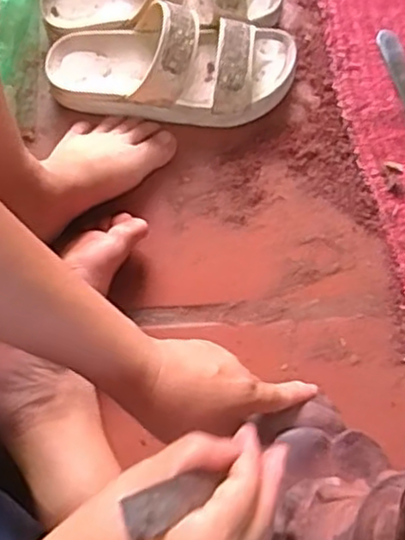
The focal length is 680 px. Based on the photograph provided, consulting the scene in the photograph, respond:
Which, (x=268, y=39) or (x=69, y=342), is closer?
(x=69, y=342)

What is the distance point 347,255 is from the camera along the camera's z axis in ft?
1.952

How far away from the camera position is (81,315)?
1.246 feet

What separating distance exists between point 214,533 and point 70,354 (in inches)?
5.02

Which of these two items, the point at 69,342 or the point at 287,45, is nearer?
the point at 69,342

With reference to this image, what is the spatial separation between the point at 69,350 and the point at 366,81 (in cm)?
41.4

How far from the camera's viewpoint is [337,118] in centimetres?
63.2

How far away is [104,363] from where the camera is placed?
1.281ft

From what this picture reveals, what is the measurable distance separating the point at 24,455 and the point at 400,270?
340 mm

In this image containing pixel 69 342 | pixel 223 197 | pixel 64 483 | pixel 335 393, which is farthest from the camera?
pixel 223 197

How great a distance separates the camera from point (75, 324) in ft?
1.241

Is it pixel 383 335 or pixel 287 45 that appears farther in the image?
pixel 287 45

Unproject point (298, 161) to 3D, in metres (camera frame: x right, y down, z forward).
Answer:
(0.087, -0.099, 0.622)

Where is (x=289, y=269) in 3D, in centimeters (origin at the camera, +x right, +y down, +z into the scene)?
(7.6, -0.1, 59.2)

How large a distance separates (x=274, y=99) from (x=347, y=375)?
256 mm

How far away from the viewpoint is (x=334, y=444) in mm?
460

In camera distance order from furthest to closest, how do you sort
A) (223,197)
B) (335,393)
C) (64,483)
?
(223,197) → (335,393) → (64,483)

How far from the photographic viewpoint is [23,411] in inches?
19.46

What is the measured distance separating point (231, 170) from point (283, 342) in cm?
16.5

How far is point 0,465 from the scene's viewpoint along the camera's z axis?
51.0 centimetres

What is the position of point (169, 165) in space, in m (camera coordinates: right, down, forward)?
(-0.030, -0.096, 0.622)

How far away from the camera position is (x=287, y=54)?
0.629m

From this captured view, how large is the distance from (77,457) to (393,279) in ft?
0.981
